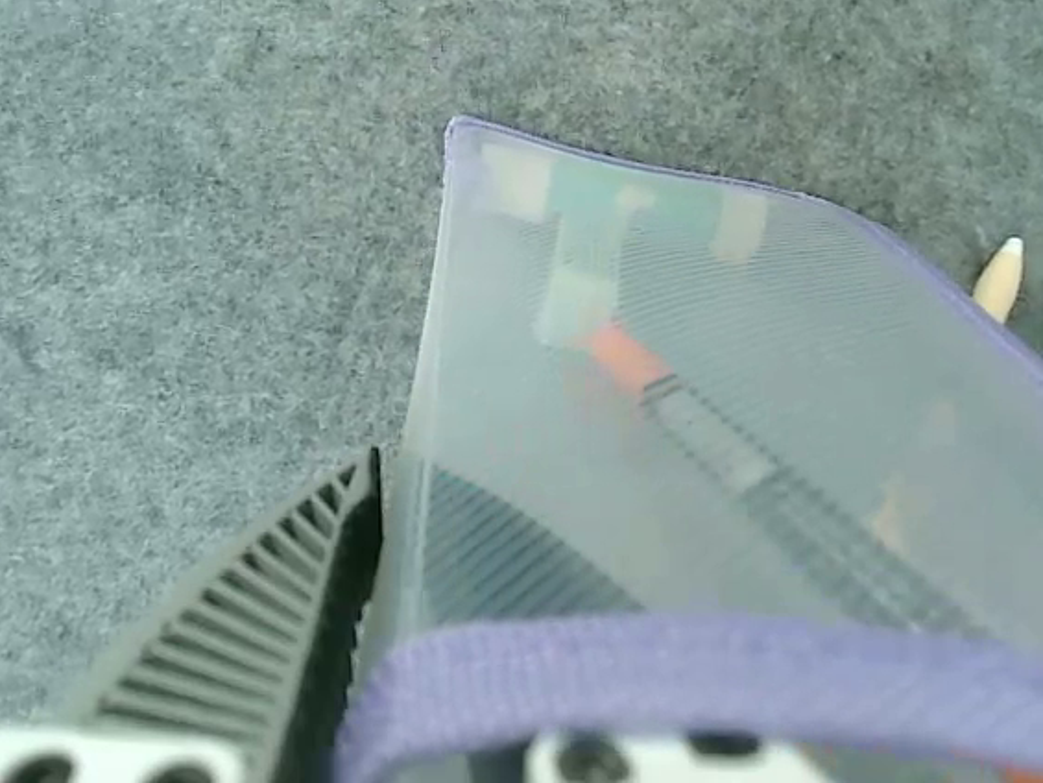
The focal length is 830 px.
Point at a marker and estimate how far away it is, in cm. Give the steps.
Pixel: (999, 283)
Opposite edges: (986, 309), (1021, 240)
Apparent span = √((1021 - 986)² + (309 - 240)²) = 77 px
True span ≈ 2.5 cm
Depth = focal length · true span / apparent span = 830 · 2.5 / 77 = 26.9 cm
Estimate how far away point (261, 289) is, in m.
0.25
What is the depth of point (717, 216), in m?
0.25
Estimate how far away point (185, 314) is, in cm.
25.0
